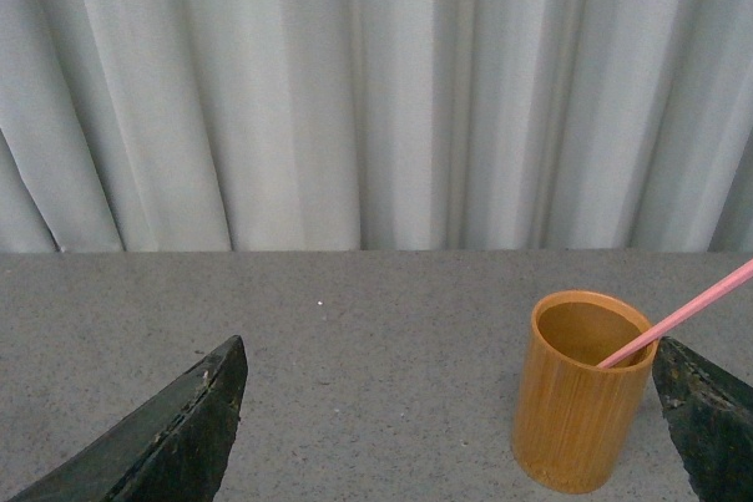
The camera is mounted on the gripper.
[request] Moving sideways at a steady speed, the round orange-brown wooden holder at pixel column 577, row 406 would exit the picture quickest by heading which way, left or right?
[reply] right
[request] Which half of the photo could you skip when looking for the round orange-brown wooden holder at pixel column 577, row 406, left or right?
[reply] left
